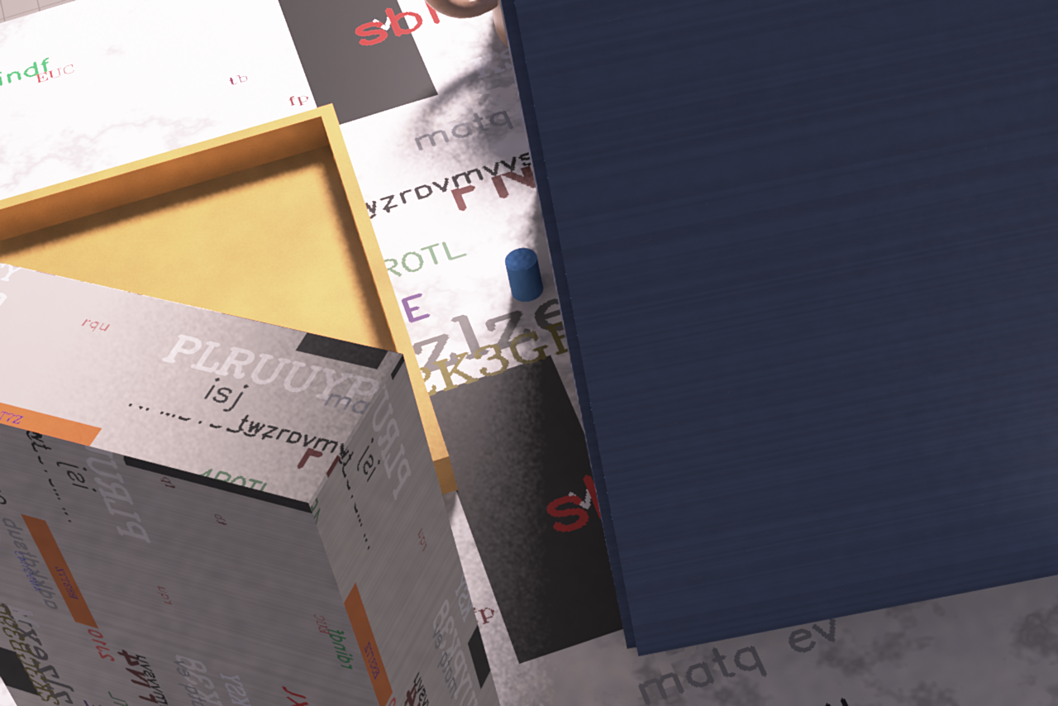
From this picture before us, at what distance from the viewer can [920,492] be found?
74.9 centimetres

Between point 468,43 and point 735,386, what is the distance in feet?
1.326

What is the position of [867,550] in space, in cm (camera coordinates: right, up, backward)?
(12.0, -7.0, -76.8)

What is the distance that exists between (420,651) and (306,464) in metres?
0.106

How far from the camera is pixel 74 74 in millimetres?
1084

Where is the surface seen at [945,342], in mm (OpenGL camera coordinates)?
(133, 3, -695)

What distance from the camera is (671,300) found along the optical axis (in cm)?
66.6

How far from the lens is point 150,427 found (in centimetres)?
61.8

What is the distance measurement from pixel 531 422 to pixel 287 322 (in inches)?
4.98

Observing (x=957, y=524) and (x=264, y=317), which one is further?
(x=264, y=317)

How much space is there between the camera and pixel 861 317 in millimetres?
682

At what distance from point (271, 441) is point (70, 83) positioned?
20.55 inches

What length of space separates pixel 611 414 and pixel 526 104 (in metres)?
0.131

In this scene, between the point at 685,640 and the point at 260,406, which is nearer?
the point at 260,406

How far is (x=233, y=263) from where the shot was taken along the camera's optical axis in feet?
3.176

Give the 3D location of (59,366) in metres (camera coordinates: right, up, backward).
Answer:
(-0.138, -0.004, -0.640)

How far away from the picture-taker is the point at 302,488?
594 millimetres

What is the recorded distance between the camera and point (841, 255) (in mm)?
661

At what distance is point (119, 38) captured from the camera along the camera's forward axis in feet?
3.607

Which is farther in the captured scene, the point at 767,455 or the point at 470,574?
the point at 470,574

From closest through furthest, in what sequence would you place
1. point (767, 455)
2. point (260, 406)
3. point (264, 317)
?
point (260, 406) → point (767, 455) → point (264, 317)

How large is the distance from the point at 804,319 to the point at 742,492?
0.082 m

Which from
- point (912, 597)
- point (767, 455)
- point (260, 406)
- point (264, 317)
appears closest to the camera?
point (260, 406)
